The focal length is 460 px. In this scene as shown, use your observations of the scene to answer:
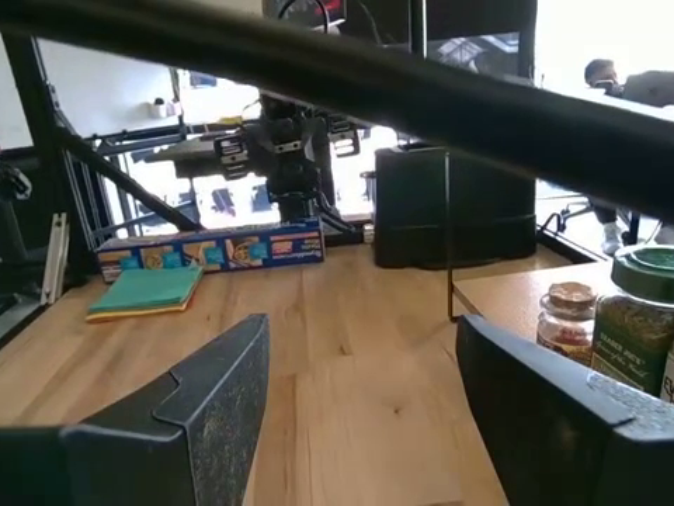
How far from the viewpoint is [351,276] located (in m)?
0.64

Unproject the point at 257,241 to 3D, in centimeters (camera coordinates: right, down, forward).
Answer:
(-12.1, -1.8, 69.0)

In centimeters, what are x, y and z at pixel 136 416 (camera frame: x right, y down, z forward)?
(-2.7, 2.2, 5.9)

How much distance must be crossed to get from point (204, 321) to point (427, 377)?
0.928 feet

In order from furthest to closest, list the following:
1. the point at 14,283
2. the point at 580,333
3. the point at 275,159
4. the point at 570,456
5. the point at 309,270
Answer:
the point at 14,283, the point at 309,270, the point at 275,159, the point at 580,333, the point at 570,456

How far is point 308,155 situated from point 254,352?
0.49 metres

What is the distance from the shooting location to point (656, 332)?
0.21 meters

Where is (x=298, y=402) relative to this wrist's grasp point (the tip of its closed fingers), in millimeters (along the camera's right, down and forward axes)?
(-40, 109, 278)

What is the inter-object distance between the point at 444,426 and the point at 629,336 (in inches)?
6.36

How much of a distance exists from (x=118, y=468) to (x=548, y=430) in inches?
2.42

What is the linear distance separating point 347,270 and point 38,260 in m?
0.54

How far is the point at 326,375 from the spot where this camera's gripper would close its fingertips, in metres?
0.33

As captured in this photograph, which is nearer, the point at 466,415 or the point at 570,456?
the point at 570,456

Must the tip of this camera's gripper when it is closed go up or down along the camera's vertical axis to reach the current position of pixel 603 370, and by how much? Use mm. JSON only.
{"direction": "down", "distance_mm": 45}

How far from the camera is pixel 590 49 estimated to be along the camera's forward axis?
305.8 centimetres

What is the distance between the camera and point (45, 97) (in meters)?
0.65

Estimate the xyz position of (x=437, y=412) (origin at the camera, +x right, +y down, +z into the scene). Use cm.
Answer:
(7.9, 12.7, 36.2)

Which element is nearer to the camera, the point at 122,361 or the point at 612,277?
the point at 612,277

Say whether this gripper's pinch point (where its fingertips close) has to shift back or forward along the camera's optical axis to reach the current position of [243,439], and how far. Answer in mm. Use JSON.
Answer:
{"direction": "back", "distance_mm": 27}

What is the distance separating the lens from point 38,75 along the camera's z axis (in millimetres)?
638

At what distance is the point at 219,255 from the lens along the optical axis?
69.2cm

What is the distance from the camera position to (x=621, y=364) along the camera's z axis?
0.24m

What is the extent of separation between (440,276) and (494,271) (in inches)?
2.87

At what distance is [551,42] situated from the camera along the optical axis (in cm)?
322.3

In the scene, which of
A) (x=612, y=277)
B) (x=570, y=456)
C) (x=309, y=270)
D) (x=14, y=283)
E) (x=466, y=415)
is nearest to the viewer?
(x=570, y=456)

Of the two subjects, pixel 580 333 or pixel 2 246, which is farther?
pixel 2 246

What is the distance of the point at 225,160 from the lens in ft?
1.91
